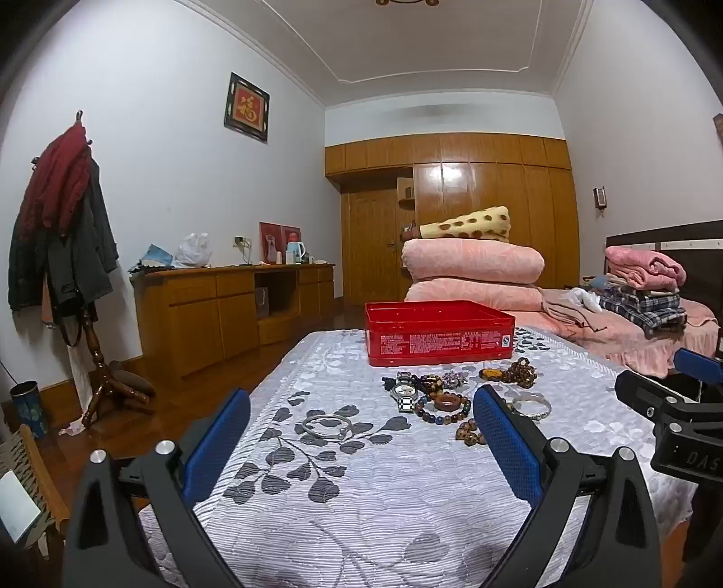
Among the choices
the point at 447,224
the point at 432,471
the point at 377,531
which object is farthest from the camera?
the point at 447,224

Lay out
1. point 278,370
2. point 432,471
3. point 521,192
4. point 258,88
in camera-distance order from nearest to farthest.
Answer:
1. point 432,471
2. point 278,370
3. point 258,88
4. point 521,192

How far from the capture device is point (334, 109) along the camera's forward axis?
3.576 meters

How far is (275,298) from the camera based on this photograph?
246.8cm

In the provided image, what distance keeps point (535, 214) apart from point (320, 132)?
3257 millimetres

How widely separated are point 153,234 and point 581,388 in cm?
217.6

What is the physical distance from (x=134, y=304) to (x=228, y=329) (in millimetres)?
709

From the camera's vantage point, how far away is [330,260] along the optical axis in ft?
13.335

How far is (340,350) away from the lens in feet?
1.625

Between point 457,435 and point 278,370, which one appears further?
point 278,370

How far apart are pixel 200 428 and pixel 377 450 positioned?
169mm

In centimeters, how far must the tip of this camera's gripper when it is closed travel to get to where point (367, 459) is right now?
10.8

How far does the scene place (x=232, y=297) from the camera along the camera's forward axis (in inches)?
67.53

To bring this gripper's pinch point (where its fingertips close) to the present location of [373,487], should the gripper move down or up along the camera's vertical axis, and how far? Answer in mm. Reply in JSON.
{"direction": "down", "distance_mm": 90}

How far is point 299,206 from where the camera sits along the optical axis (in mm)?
3230

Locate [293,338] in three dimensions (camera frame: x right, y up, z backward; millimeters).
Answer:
(-564, -251, -2259)

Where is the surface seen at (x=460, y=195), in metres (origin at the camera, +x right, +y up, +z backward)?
(1.276, 1.464, -3.230)

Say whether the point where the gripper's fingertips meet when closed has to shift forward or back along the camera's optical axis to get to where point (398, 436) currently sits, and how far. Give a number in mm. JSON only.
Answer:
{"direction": "forward", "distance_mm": 99}

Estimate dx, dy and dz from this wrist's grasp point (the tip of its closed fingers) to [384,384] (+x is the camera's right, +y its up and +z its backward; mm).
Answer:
(29, -59, -202)

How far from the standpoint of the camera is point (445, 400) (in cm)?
28.8

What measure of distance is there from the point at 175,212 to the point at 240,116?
4.087 feet

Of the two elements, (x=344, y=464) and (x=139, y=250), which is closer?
(x=344, y=464)

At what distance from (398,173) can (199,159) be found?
9.009ft

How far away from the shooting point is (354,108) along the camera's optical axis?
11.423 ft

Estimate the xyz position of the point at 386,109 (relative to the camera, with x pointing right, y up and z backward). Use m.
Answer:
(0.362, 2.944, -3.346)

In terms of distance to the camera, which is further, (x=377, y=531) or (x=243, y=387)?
(x=243, y=387)

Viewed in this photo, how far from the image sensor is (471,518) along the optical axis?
125mm
